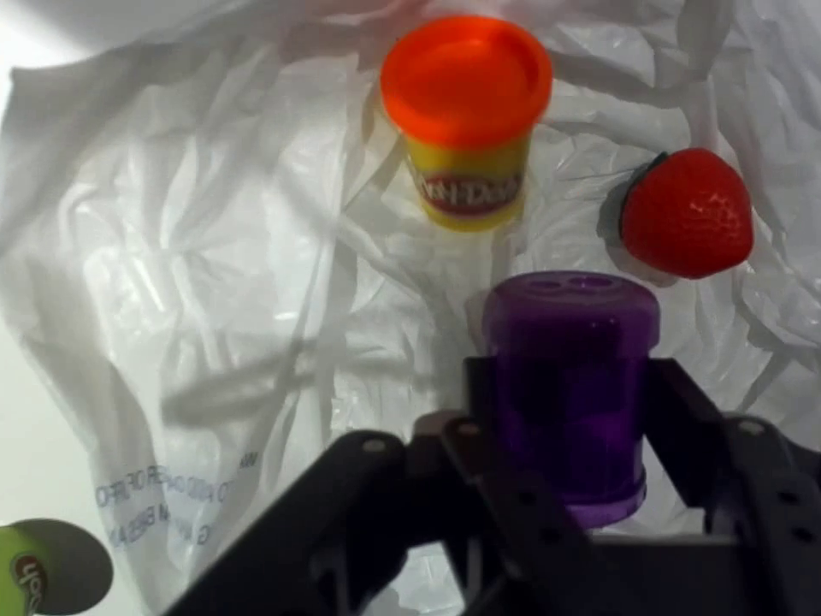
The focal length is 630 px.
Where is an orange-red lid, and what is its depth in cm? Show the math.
Position in the image: (465, 74)
Edge pixels: (380, 82), (551, 82)
Span in the image = 551 - 380 = 171 px
Physical span: about 4.7 cm
Depth = focal length * physical span / span in the image = 630 * 4.7 / 171 = 17.3 cm
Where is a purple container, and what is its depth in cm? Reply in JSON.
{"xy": [571, 322], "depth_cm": 14.6}
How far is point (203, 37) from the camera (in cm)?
20.5
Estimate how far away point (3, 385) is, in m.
0.251
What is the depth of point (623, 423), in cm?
15.2
